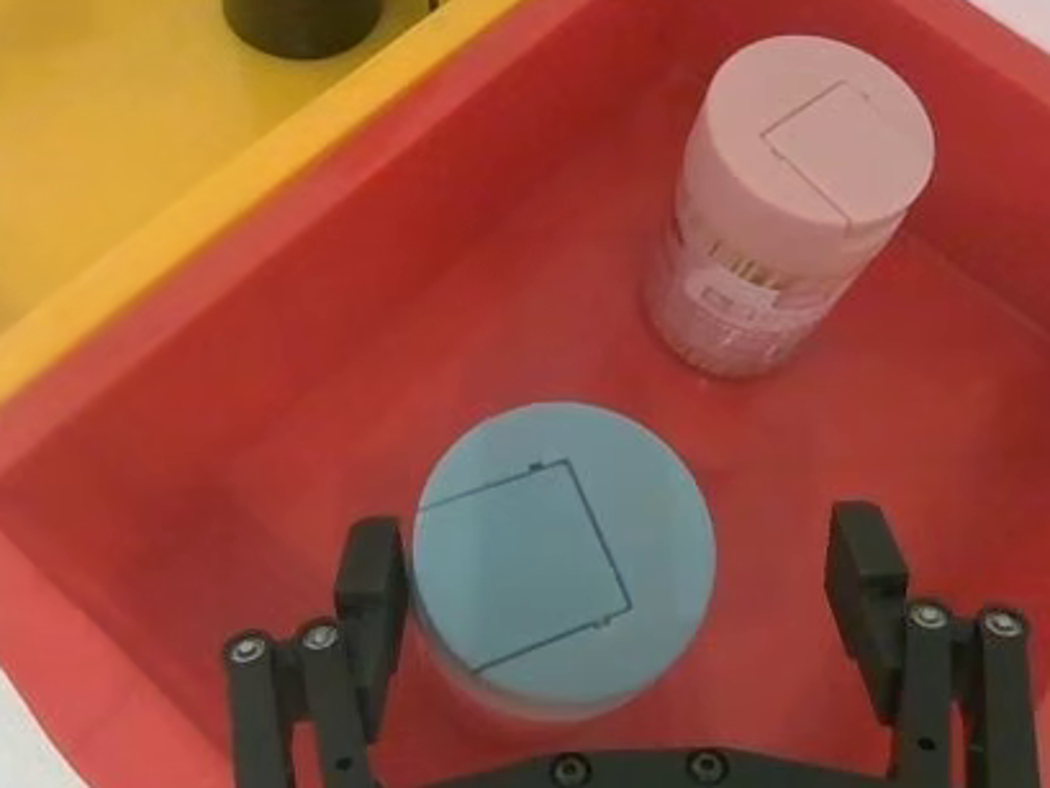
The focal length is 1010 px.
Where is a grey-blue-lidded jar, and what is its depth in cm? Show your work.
Position in the image: (566, 565)
Edges: (562, 404), (562, 714)
Apparent size = 714 − 404 = 310 px
Actual size ≈ 4.8 cm
Distance from the camera = focal length × actual size / apparent size = 1010 × 4.8 / 310 = 15.6 cm
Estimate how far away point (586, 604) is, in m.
0.164
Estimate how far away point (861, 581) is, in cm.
15.4
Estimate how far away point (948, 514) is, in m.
0.259
